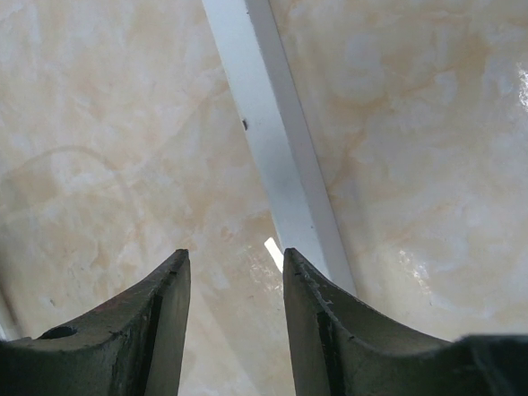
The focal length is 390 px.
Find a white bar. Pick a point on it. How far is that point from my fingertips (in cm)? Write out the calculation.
Where the fingertips would meet: pixel (236, 256), depth ≈ 14.9 cm
White bar: pixel (237, 4), depth ≈ 18.0 cm
Ahead = object depth - fingertip depth = 18.0 - 14.9 = 3.1 cm
Right of the fingertips ≈ -0.1 cm
Down from the fingertips ≈ -11.3 cm
Total distance = √(ahead² + right² + down²) = √(3.1² + (-0.1)² + (-11.3)²) = 11.7 cm
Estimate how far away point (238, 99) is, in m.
0.194
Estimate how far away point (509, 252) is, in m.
0.157
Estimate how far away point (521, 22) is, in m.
0.137
